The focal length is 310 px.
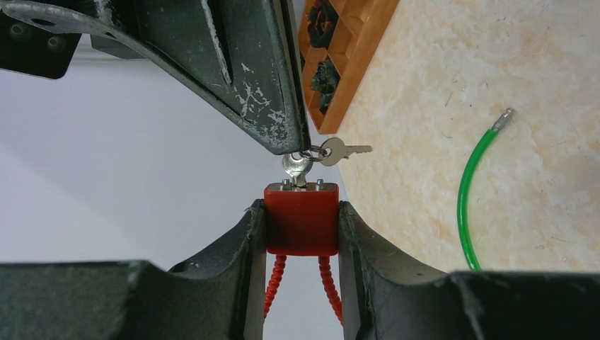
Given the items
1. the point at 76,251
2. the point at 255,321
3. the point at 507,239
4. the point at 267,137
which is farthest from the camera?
the point at 76,251

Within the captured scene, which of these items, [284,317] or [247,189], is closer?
[284,317]

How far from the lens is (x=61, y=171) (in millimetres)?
626

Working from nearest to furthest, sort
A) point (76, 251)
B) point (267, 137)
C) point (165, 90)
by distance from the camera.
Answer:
point (267, 137) → point (76, 251) → point (165, 90)

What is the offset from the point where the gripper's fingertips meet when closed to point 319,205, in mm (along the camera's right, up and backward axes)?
(6, 4, 19)

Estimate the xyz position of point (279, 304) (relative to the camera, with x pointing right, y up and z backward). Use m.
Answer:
(-0.055, -0.285, -0.647)

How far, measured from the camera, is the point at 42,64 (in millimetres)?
165

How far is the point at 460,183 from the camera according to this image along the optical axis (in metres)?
0.442

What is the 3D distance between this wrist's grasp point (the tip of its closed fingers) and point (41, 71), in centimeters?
16.3

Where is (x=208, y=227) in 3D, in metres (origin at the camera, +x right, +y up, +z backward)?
(-0.212, -0.125, -0.668)

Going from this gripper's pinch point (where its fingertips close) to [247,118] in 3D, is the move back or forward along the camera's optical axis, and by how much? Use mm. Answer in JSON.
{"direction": "back", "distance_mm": 33}

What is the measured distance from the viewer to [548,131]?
1.103 ft

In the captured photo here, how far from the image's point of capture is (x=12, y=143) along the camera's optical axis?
620mm

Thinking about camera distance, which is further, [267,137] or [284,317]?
[284,317]

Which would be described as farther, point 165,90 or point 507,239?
point 165,90

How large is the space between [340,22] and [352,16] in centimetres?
2.6

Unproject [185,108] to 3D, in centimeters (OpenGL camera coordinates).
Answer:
(-29.9, 15.3, -76.0)

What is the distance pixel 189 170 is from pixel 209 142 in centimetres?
8.6

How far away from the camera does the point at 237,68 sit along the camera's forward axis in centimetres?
11.2

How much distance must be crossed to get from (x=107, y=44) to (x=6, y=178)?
26.19 inches

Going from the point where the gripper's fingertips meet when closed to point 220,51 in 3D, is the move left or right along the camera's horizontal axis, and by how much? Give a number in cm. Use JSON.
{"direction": "left", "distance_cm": 3.1}

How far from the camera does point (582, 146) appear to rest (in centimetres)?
31.0

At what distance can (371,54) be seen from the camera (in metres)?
0.602

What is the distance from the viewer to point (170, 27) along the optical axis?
0.372 ft

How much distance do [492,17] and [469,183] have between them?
217 mm

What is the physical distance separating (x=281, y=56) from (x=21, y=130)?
0.789 metres

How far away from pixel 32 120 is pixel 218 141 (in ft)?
1.275
